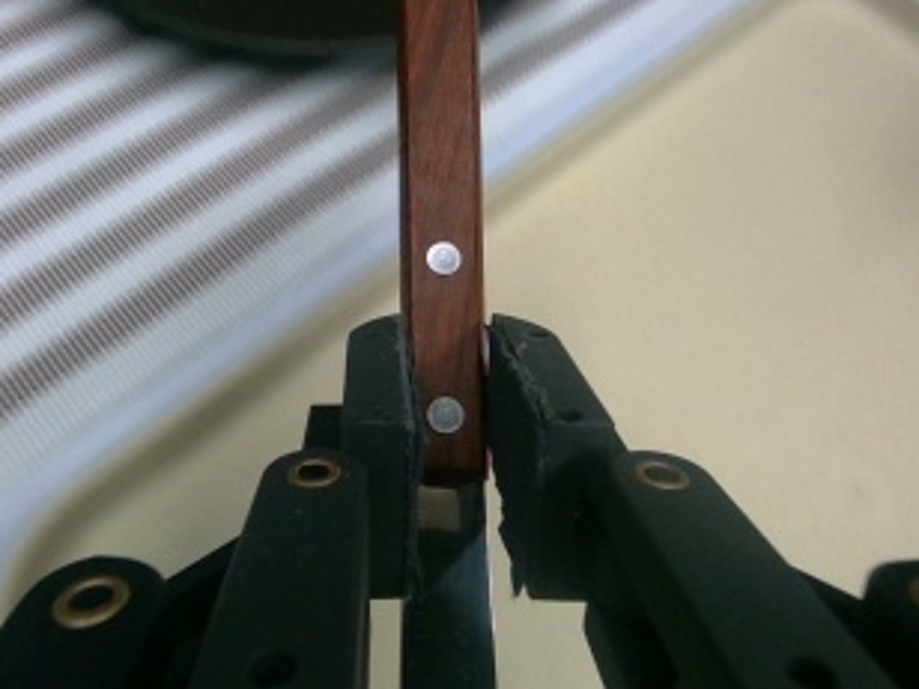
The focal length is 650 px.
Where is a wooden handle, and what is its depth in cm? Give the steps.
Pixel: (440, 168)
Endpoints: (403, 237), (477, 236)
Size in the image = √((477 - 403)² + (237 - 236)²) = 74 px
True size ≈ 1.1 cm
Depth = focal length × true size / size in the image = 650 × 1.1 / 74 = 9.7 cm
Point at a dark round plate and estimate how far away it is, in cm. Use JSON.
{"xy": [278, 13], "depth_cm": 21.1}
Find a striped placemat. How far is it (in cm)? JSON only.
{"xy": [73, 204], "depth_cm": 19.3}
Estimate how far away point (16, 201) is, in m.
0.191
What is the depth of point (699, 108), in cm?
23.2
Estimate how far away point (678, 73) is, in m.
0.233
